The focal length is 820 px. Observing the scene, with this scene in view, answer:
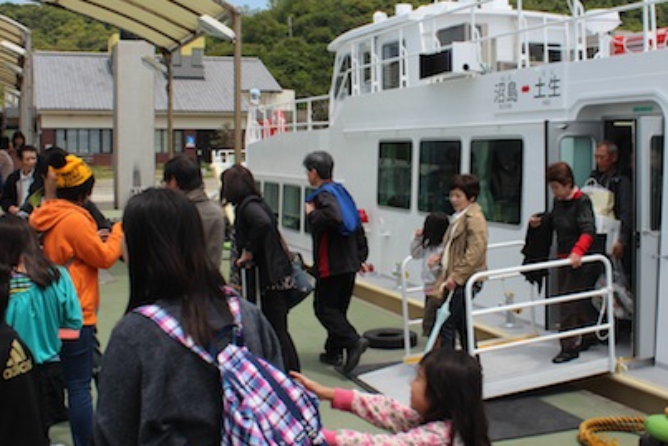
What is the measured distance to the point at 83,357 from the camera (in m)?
4.58

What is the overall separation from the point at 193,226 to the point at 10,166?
13065 millimetres

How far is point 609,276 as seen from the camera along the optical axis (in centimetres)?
586

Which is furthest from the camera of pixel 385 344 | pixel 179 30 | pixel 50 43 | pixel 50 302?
pixel 50 43

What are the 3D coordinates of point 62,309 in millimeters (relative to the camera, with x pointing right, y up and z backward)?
(-1368, -431, -4270)

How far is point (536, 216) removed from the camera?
6423mm

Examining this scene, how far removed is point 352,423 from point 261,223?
5.08 ft

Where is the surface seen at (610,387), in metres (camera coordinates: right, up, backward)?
(2.07, -1.23, -6.08)

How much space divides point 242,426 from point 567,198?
14.5 feet

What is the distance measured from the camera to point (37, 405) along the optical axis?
346cm

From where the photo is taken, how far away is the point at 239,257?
6.22 m

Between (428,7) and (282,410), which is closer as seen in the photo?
(282,410)

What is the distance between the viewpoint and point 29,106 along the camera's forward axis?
20729mm

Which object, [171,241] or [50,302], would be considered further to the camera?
[50,302]

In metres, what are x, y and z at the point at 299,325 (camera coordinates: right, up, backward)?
(-0.36, -1.09, -8.87)

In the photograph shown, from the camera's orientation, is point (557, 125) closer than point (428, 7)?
Yes

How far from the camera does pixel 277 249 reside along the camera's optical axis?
236 inches

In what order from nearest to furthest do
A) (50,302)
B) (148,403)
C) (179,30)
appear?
(148,403) < (50,302) < (179,30)

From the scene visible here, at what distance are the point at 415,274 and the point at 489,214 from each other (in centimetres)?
165

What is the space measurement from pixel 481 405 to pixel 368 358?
16.0 ft

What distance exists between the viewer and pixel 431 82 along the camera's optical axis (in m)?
8.89

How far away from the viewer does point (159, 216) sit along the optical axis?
2325 millimetres

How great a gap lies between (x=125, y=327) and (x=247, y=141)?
1379 centimetres
